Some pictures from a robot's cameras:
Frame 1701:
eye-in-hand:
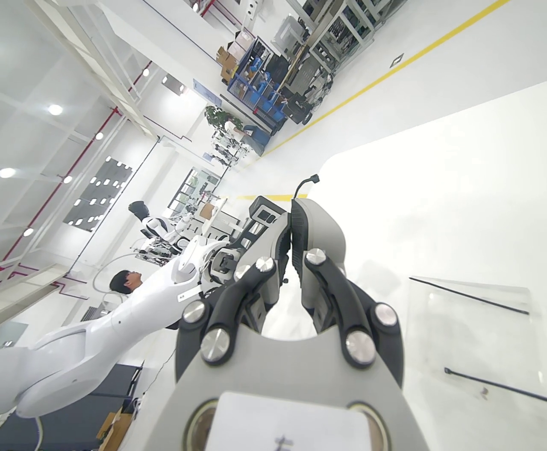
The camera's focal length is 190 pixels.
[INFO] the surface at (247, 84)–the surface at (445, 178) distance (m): 4.9
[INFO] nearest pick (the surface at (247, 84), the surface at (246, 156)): surface at (247, 84)
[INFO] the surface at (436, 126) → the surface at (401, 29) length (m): 3.0
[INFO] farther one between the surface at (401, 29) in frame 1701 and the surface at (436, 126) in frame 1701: surface at (401, 29) in frame 1701
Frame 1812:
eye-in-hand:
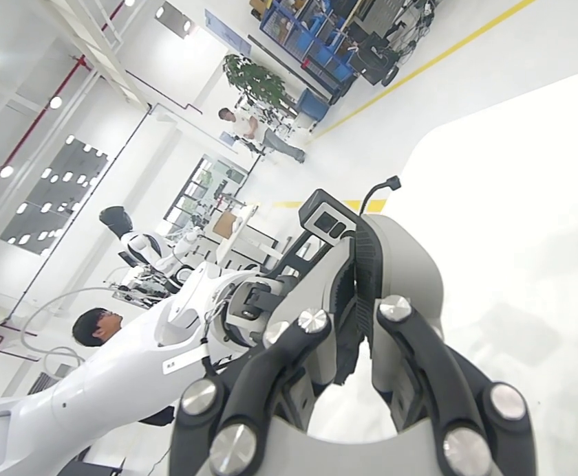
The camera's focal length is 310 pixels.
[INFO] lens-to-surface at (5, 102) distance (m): 5.2
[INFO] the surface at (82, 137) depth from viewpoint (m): 6.0
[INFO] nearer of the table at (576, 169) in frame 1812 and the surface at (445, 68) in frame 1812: table at (576, 169) in frame 1812
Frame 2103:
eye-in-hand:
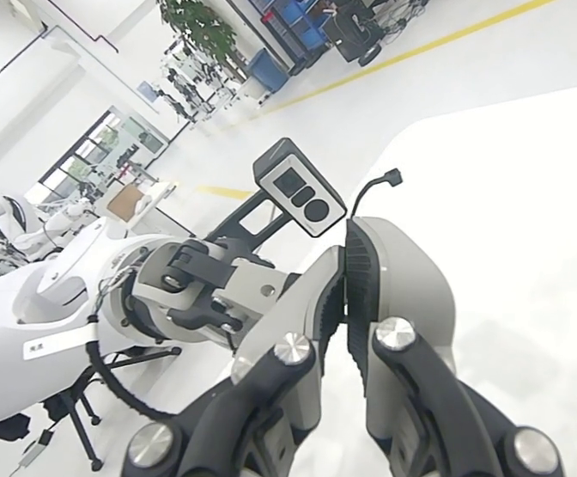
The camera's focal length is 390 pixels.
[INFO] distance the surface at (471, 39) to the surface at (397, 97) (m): 0.6
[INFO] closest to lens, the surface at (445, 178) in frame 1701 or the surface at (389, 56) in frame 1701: surface at (445, 178) in frame 1701
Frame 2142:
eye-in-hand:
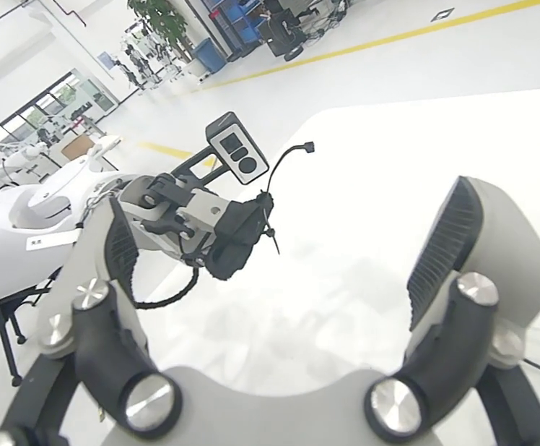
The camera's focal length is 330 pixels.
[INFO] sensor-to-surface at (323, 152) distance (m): 0.5
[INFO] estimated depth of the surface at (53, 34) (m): 4.9
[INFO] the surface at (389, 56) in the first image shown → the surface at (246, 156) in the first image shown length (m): 4.3
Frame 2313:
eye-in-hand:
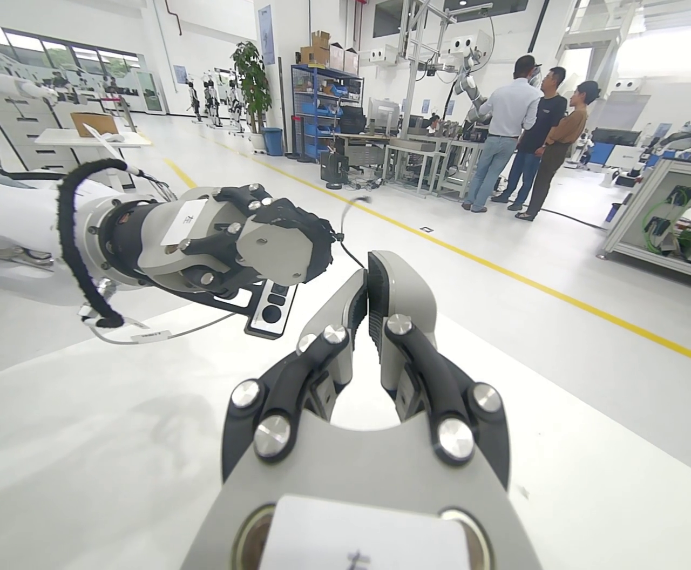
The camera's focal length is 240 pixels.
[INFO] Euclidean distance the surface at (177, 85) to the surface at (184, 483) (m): 7.8
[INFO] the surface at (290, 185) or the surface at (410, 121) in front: surface at (290, 185)
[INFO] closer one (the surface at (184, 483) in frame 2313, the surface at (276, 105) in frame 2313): surface at (184, 483) in frame 2313
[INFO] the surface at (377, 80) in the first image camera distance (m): 2.2
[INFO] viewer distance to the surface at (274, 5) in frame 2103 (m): 4.6
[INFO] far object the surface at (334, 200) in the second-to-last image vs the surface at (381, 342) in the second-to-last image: surface at (334, 200) in the second-to-last image
